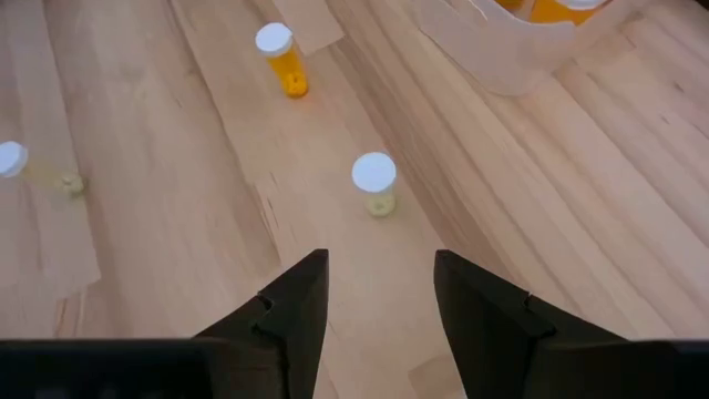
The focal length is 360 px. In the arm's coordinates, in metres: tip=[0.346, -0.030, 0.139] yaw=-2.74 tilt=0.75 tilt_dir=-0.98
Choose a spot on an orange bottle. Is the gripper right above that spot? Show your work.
Orange bottle: pixel (279, 55)
Going straight down, the gripper lands at: (408, 306)
Offset right in the image ≈ -0.081 m
Offset up in the image ≈ 0.171 m
Image right, in the arm's axes = (cos(yaw), sin(yaw)) = (cos(-2.74), sin(-2.74)) = (-0.920, -0.391)
Image up, in the arm's axes = (-sin(yaw), cos(yaw)) = (0.391, -0.920)
Move = offset right × image right + offset up × image up = -0.081 × (-0.920, -0.391) + 0.171 × (0.391, -0.920) = (0.141, -0.126) m
Goal = tip + move = (0.346, -0.030) + (0.141, -0.126) = (0.487, -0.156) m
Distance to move = √(0.141² + (-0.126)²) = 0.189 m
Lined up (within 0.02 m)? 0.189 ≥ 0.02, so no
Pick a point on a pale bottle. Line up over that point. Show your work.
Pale bottle: pixel (376, 183)
Going straight down, the gripper lands at: (408, 306)
Offset right in the image ≈ -0.012 m
Offset up in the image ≈ 0.063 m
Image right, in the arm's axes = (cos(yaw), sin(yaw)) = (cos(-2.74), sin(-2.74)) = (-0.920, -0.391)
Image up, in the arm's axes = (-sin(yaw), cos(yaw)) = (0.391, -0.920)
Move = offset right × image right + offset up × image up = -0.012 × (-0.920, -0.391) + 0.063 × (0.391, -0.920) = (0.036, -0.053) m
Goal = tip + move = (0.346, -0.030) + (0.036, -0.053) = (0.382, -0.083) m
Distance to move = √(0.036² + (-0.053)²) = 0.064 m
Lined up before moving (within 0.02 m)? 0.064 ≥ 0.02, so no
